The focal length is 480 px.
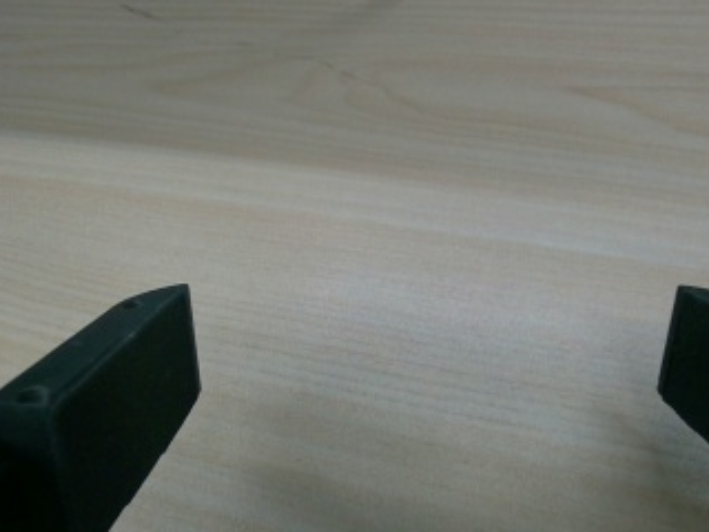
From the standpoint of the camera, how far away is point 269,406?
0.143 meters

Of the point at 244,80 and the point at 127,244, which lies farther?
the point at 244,80

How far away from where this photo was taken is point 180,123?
216 mm

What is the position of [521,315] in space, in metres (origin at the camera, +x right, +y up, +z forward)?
(0.051, -0.015, 0.145)

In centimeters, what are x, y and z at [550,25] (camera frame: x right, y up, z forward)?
(8.8, 10.8, 20.9)

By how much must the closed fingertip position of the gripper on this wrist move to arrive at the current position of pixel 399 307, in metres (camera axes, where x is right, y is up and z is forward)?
(-0.001, -0.007, 0.041)

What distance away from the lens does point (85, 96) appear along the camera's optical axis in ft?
0.785

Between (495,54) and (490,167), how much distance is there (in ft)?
0.212

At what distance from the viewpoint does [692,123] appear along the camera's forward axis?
0.566ft

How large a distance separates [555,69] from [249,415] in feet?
0.582

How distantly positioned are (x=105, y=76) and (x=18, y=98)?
0.143 feet

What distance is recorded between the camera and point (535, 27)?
8.27 inches

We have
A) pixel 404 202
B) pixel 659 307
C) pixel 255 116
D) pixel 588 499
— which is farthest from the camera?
pixel 255 116

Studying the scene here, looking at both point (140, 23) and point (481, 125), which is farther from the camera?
point (140, 23)

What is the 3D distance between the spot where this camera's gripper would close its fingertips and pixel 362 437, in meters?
0.049

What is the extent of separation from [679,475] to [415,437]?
67mm

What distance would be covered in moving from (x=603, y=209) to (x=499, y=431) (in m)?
0.085

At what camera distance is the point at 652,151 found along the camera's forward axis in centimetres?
16.8

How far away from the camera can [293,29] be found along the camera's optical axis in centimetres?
23.8

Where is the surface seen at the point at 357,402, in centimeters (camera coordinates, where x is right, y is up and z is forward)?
(0.1, -3.9, 13.9)

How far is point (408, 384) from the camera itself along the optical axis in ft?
0.453

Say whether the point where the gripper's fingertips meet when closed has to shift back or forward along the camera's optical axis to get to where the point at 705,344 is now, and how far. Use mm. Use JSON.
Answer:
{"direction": "back", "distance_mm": 35}

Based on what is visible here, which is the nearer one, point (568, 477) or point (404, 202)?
point (568, 477)

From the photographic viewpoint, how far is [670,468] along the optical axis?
11.7 centimetres

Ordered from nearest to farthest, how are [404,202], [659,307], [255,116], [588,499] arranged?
1. [588,499]
2. [659,307]
3. [404,202]
4. [255,116]

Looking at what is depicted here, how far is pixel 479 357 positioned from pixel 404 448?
34 millimetres

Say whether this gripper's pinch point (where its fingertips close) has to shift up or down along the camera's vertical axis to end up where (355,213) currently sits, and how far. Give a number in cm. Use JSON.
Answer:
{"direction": "up", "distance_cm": 2.5}
